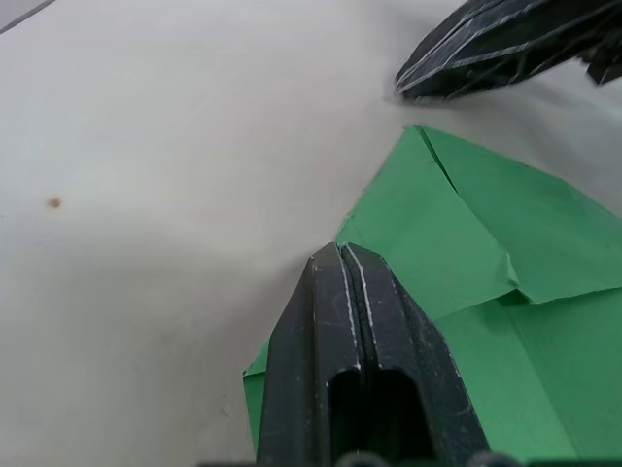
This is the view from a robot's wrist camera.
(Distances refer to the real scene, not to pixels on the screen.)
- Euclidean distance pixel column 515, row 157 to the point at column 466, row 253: 6.5 centimeters.
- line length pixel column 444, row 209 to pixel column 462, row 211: 0.5 centimeters.
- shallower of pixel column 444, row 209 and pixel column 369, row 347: Pixel column 369, row 347.
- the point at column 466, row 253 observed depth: 9.7 centimeters.
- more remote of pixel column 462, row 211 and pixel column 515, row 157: Pixel column 515, row 157.
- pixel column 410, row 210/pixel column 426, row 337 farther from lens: Pixel column 410, row 210.
